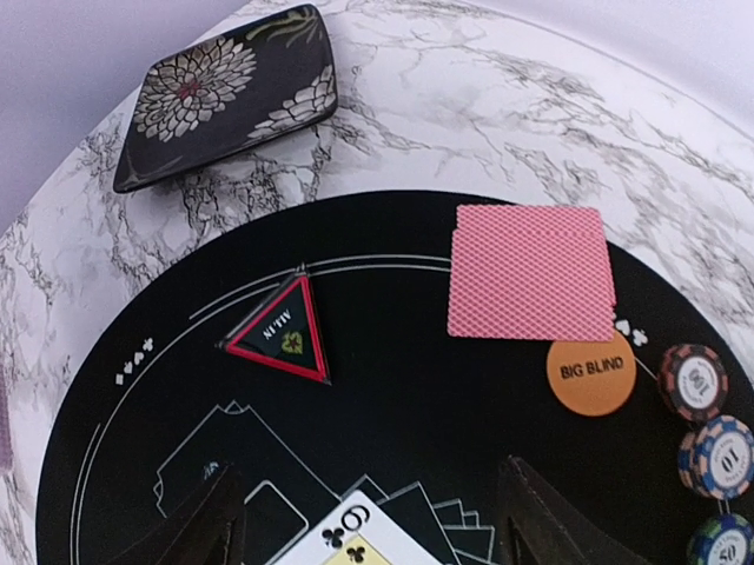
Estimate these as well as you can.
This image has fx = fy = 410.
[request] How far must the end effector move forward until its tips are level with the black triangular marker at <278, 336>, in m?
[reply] Still 0.119 metres.
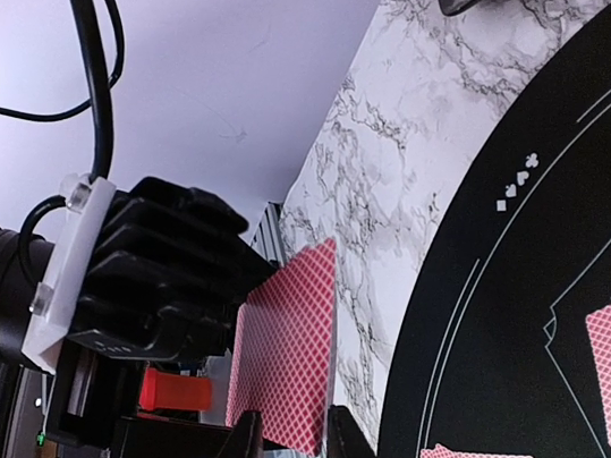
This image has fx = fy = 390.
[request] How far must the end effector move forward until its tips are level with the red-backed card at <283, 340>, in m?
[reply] Still 0.040 metres.
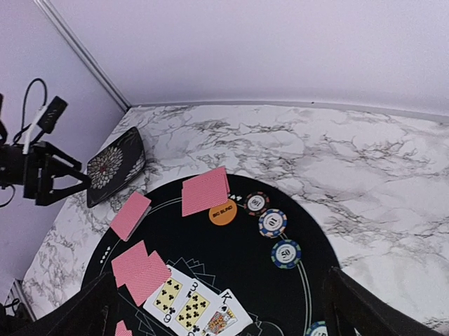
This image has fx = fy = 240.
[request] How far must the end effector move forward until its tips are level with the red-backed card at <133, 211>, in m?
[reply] Still 0.314 metres.
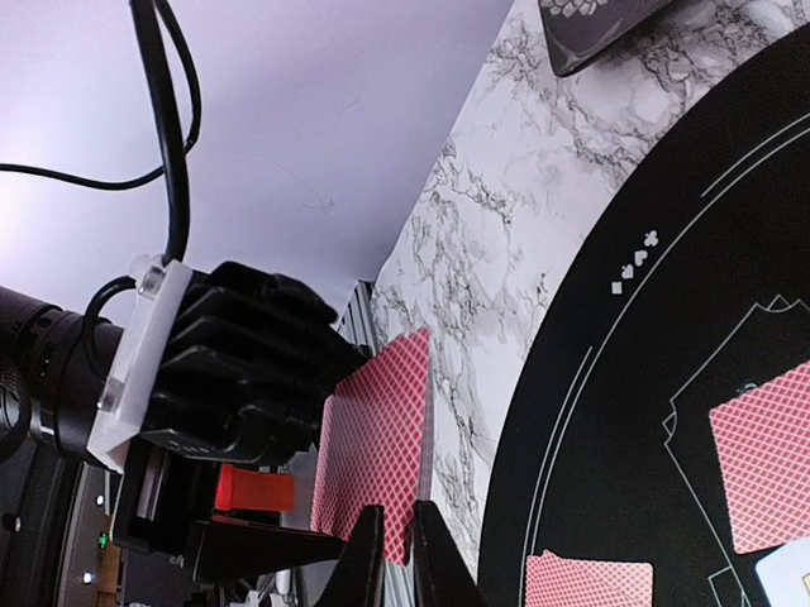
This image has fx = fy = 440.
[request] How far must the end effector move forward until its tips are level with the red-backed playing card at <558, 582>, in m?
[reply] Still 0.043 metres.
